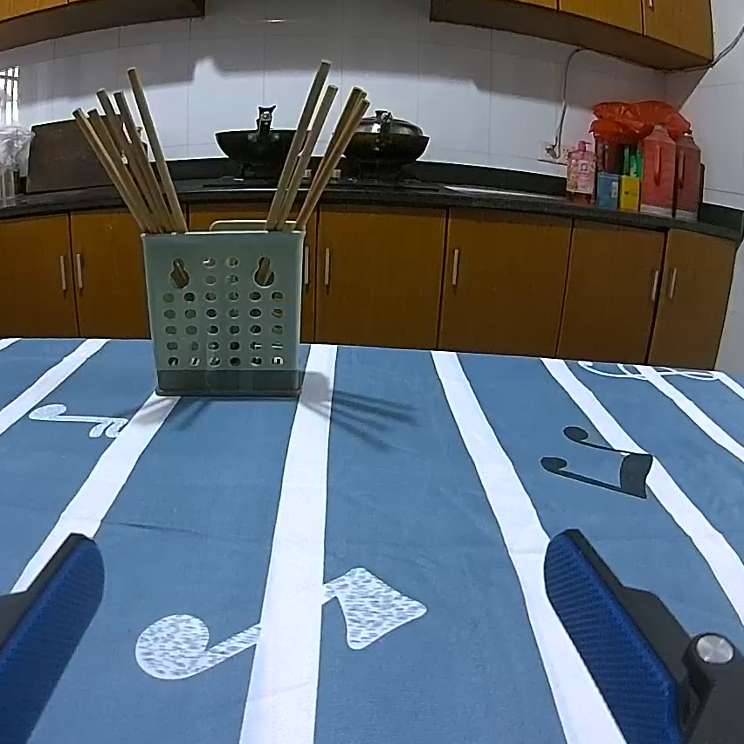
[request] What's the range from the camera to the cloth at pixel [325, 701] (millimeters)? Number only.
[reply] 194
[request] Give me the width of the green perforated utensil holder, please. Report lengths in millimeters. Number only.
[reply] 129
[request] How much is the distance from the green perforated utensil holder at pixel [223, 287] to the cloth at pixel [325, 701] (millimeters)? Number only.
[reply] 328
